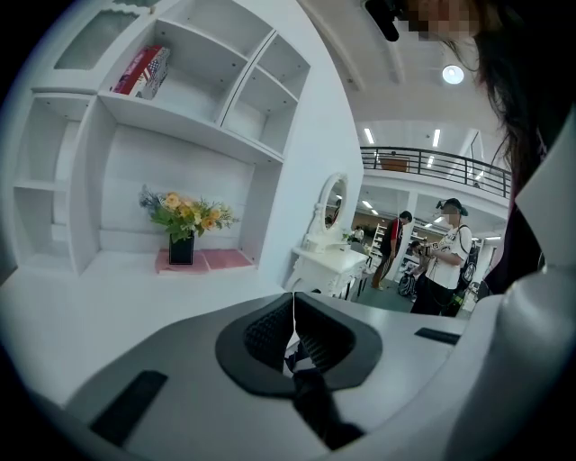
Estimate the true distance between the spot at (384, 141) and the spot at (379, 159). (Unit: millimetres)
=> ~764 mm
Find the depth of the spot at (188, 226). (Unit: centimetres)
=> ~34.8 cm
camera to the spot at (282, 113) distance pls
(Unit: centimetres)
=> ~53.1 cm
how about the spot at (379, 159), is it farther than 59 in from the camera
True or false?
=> true
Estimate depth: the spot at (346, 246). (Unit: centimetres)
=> ~152.2 cm
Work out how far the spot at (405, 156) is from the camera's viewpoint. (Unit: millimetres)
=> ~2886 mm
